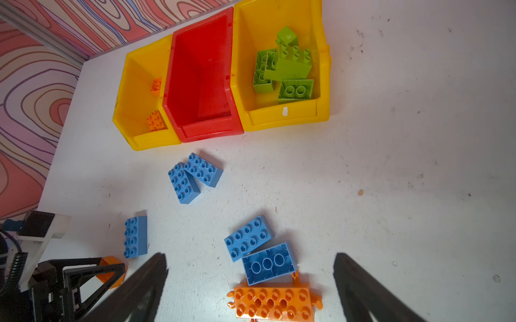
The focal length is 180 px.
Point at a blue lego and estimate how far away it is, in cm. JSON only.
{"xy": [255, 234], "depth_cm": 24.6}
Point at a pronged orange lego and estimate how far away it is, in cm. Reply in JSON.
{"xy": [280, 302], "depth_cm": 21.6}
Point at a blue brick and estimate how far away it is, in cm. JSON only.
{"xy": [271, 263], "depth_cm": 22.7}
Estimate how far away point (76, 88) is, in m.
0.585
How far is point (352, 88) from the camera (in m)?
0.269
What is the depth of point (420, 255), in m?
0.196
